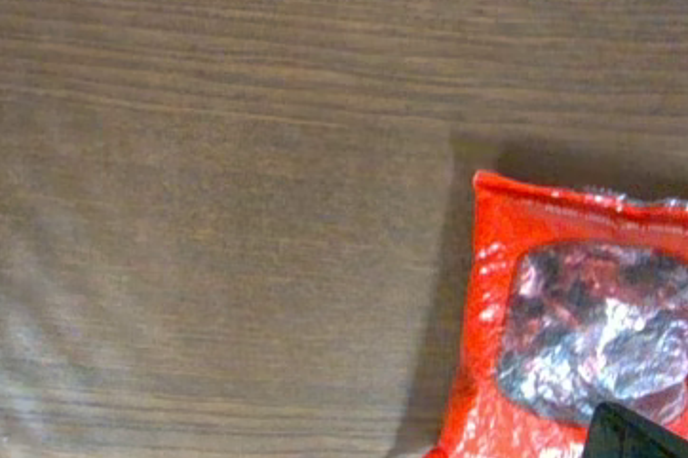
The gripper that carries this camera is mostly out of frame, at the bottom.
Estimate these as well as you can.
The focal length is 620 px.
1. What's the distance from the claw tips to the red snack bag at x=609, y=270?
195 mm
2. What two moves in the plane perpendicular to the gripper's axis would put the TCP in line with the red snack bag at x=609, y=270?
right 127 mm; down 51 mm
